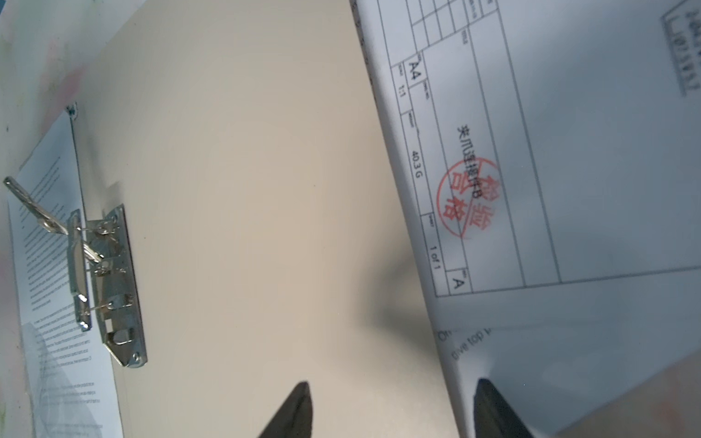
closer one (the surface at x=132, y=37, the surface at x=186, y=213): the surface at x=186, y=213
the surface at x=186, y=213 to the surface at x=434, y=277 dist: 14.8 centimetres
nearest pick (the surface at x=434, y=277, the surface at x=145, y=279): the surface at x=434, y=277
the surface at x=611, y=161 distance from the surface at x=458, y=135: 4.2 centimetres
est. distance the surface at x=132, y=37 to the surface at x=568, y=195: 26.4 centimetres
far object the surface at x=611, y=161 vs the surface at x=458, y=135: the surface at x=458, y=135
